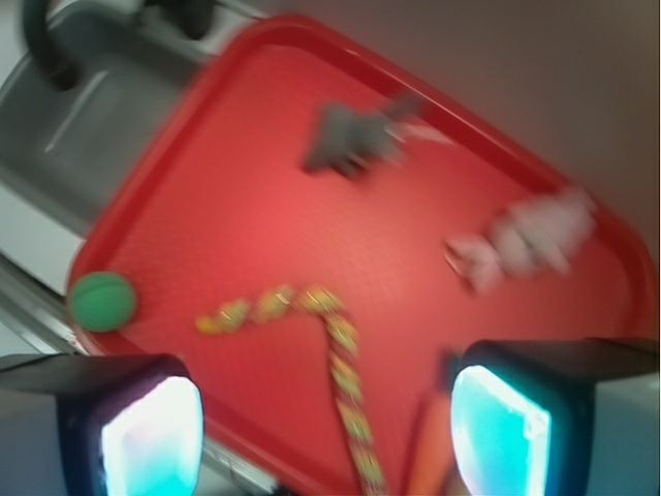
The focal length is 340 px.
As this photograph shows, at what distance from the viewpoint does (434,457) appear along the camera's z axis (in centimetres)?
24.4

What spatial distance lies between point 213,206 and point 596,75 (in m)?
0.293

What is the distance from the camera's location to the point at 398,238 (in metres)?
0.275

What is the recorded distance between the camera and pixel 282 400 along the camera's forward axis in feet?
0.830

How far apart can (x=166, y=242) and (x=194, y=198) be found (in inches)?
1.57

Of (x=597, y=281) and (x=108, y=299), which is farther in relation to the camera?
(x=597, y=281)

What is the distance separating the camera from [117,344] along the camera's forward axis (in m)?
0.240

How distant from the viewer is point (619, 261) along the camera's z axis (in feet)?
0.946

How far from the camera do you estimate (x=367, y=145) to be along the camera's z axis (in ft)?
0.791

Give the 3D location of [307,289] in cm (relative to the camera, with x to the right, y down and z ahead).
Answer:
(-0.5, 2.7, 24.7)

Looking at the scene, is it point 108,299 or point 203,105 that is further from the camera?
point 203,105

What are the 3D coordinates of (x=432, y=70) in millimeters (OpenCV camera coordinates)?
(98, -151, 275)

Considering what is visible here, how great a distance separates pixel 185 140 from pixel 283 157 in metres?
0.080

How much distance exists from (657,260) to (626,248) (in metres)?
0.032

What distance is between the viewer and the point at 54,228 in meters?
0.258

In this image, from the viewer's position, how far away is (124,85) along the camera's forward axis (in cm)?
27.5

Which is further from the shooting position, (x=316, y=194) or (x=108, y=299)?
(x=316, y=194)

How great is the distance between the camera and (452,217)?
281 mm

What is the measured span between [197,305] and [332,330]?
0.338 ft

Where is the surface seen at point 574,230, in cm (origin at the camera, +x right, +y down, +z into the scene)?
(21.1, -1.8, 26.2)

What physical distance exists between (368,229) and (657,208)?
24.4cm
